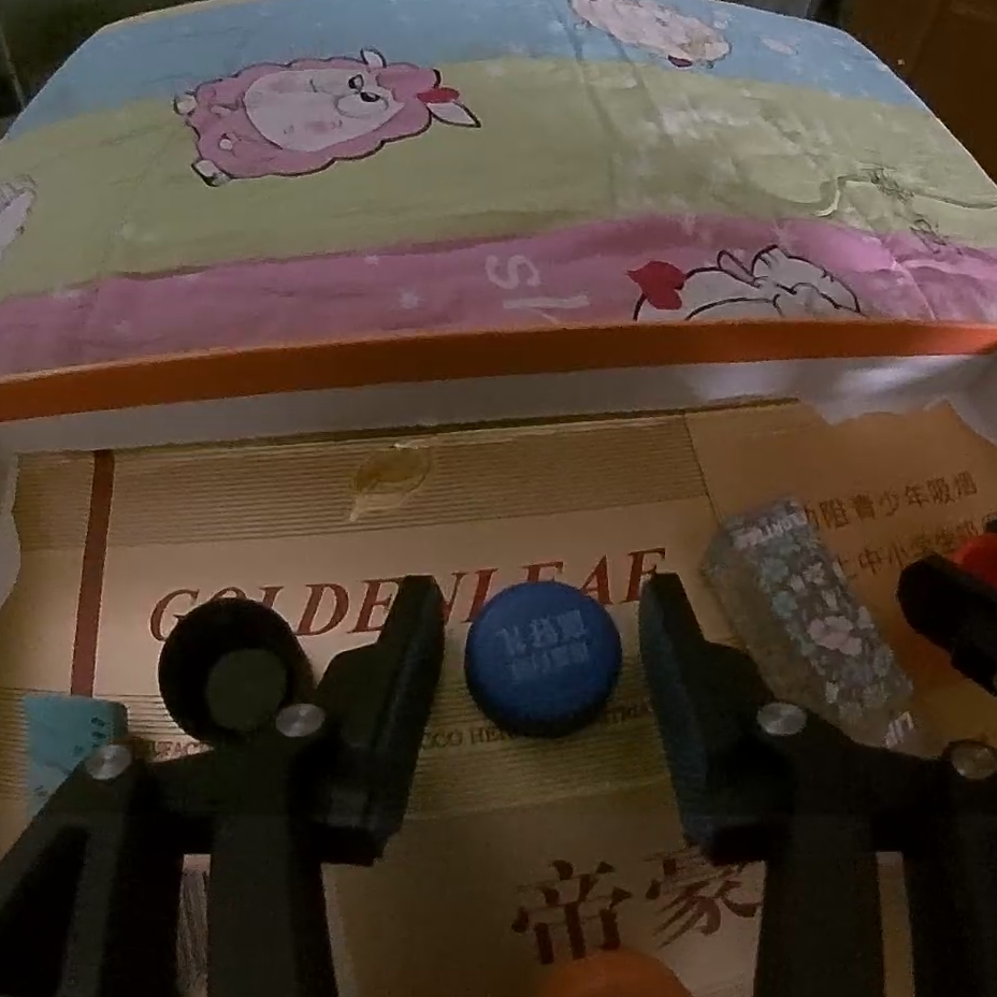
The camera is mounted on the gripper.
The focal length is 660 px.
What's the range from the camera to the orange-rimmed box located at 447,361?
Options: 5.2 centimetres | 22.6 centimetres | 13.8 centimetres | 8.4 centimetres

13.8 centimetres

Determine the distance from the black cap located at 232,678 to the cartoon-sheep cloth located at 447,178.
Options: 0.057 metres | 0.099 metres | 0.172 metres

0.172 metres

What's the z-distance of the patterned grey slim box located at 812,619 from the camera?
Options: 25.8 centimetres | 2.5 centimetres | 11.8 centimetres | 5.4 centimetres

11.8 centimetres

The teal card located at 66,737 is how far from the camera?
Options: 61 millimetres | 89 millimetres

89 millimetres

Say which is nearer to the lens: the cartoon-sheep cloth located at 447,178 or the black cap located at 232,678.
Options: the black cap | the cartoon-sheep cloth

the black cap

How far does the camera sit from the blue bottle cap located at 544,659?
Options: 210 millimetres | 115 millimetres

115 millimetres

